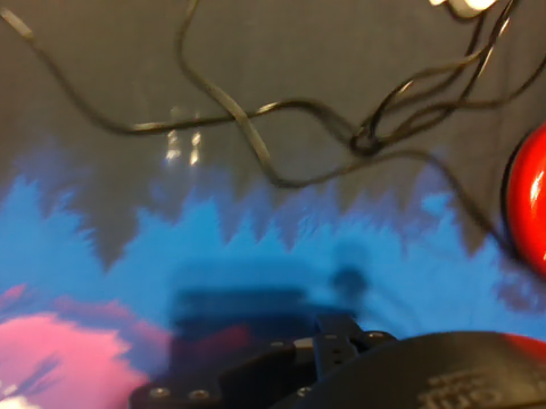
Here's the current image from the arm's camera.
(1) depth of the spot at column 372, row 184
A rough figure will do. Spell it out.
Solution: forty centimetres
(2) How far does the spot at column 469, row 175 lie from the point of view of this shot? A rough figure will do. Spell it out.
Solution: forty-two centimetres
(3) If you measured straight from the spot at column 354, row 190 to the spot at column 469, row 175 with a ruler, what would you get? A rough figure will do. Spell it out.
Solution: nine centimetres
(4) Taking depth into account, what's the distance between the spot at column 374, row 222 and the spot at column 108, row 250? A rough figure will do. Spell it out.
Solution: twenty centimetres
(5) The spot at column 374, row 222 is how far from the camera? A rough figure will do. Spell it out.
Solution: forty centimetres
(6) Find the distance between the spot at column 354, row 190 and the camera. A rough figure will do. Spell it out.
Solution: forty centimetres
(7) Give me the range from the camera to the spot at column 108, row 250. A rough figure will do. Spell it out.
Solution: thirty-seven centimetres
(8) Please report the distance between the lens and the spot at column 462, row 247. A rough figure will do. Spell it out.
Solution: forty-two centimetres
